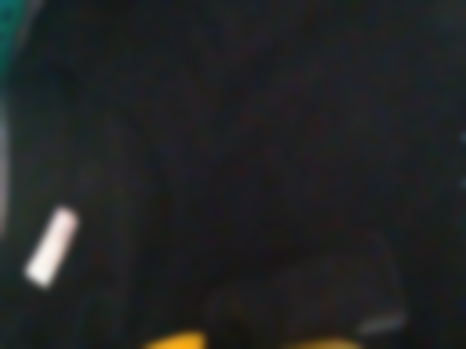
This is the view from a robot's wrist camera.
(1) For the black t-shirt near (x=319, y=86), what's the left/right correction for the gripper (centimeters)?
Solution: right 3.6
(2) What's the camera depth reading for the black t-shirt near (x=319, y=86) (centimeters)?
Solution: 18.1
